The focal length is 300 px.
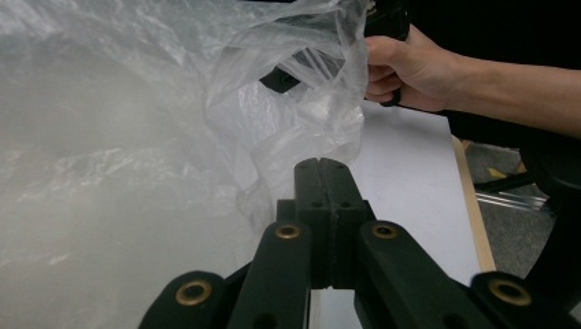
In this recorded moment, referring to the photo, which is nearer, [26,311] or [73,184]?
[26,311]

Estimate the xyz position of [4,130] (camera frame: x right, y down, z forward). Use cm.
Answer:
(-26.0, -3.1, 26.9)

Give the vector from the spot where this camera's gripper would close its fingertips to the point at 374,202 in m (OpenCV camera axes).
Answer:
(0.067, 0.026, 0.156)

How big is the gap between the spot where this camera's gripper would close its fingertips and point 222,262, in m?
0.13

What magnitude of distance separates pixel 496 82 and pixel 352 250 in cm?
28.4

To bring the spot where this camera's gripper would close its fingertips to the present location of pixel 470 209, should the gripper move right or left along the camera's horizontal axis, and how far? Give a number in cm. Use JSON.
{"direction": "right", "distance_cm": 16.2}

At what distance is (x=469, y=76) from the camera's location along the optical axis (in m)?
0.28

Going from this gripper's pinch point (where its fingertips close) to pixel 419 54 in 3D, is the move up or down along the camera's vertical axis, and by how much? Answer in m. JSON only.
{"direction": "up", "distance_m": 0.103}

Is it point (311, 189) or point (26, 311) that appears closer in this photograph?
point (311, 189)

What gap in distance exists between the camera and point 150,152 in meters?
0.27

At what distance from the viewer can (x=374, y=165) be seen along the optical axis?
0.31 meters

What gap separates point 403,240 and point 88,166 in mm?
277

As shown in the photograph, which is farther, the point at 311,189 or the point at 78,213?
the point at 78,213

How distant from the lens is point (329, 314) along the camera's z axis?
193 millimetres

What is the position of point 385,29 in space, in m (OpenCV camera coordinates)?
(0.078, -0.111, 0.243)

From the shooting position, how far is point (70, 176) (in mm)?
249

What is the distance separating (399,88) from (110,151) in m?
0.29

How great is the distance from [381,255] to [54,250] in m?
0.24

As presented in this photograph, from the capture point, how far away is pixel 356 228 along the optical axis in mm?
80

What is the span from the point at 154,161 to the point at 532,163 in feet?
1.19

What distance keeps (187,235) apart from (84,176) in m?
0.11

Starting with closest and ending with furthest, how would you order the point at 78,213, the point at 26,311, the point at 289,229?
the point at 289,229 → the point at 26,311 → the point at 78,213

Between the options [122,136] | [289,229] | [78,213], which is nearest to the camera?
[289,229]

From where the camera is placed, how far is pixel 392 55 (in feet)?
0.79

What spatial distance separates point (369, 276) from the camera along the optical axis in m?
0.07

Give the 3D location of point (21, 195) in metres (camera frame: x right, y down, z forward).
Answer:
(-0.212, 0.024, 0.233)

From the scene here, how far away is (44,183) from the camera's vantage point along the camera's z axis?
242mm
